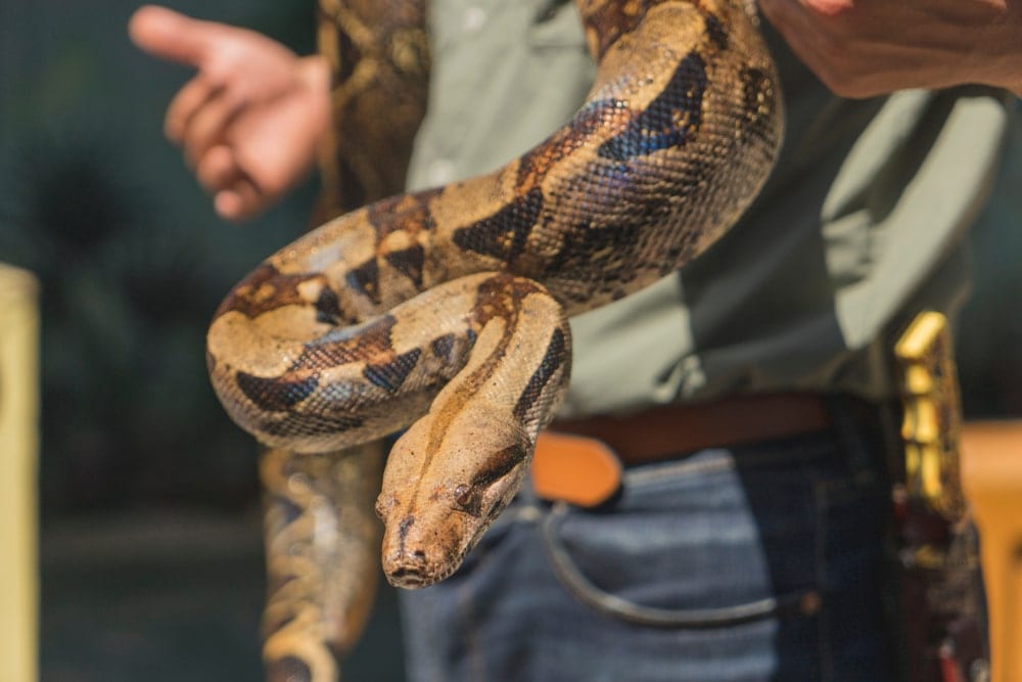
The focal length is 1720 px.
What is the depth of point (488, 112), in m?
0.97
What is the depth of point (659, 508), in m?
0.95
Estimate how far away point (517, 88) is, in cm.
95.5
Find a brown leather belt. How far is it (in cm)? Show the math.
Pixel: (660, 438)
Endpoints: (531, 470), (824, 401)
Span in pixels = √((824 − 531)² + (470 − 401)²) = 301 px
True span ≈ 16.5 cm
Depth = focal length × true span ÷ span in pixels = 1720 × 16.5 ÷ 301 = 94.3 cm
